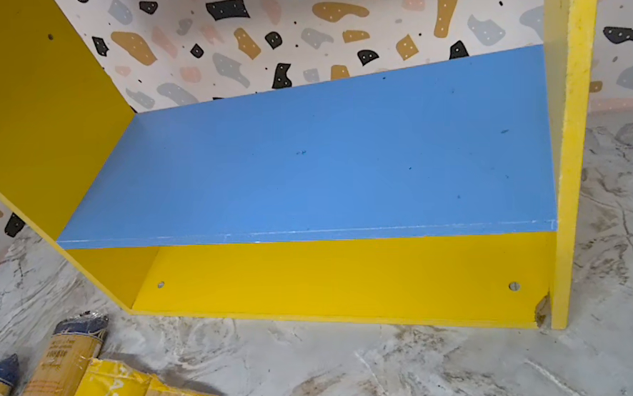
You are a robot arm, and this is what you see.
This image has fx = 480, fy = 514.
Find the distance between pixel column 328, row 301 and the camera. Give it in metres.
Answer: 0.514 m
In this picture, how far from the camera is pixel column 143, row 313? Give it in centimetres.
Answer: 60.3 cm
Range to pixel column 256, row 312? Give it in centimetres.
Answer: 53.9 cm
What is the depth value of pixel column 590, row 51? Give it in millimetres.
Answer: 244 mm
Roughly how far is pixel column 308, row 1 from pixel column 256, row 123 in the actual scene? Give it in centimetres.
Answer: 16.3 cm
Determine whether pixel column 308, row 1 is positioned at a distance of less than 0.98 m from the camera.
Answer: yes
